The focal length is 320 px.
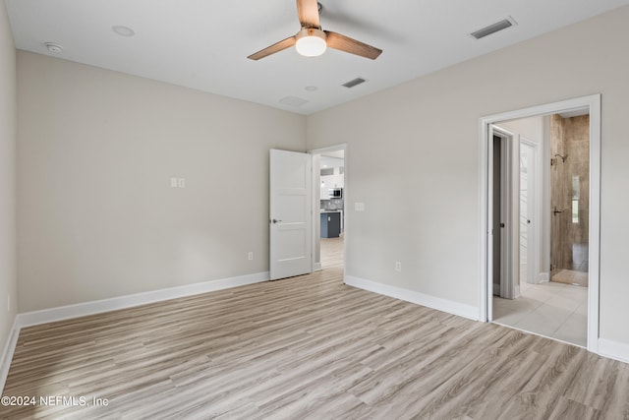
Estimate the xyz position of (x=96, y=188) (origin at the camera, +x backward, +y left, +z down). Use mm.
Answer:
(-3768, 2554, -254)

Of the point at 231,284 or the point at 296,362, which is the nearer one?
the point at 296,362

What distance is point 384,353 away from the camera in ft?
9.05

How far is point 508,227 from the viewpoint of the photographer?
4328mm

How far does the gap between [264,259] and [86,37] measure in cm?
361

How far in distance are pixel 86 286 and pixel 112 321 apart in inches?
22.4

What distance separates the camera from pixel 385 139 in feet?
14.8

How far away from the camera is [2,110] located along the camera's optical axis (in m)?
2.46

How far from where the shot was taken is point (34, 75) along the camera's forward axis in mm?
3402

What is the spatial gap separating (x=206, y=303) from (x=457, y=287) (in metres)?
3.09

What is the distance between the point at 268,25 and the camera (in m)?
2.90

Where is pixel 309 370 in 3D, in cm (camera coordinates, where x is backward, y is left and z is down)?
(-249, 4, 124)

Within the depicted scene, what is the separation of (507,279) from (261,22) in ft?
13.9

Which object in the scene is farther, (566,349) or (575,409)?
(566,349)

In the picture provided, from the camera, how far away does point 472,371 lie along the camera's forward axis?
97.5 inches

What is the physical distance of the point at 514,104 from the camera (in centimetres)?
324

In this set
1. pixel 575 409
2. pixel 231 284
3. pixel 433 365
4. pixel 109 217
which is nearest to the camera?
pixel 575 409

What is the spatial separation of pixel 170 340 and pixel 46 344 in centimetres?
109

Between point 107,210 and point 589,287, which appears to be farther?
point 107,210

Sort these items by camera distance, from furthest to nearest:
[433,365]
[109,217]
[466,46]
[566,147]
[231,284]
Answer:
[566,147] > [231,284] > [109,217] > [466,46] > [433,365]

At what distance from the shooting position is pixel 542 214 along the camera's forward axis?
507 centimetres

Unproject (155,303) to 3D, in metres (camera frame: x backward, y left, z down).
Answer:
(-4.12, 2.04, 1.20)

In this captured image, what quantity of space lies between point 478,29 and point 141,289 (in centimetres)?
471
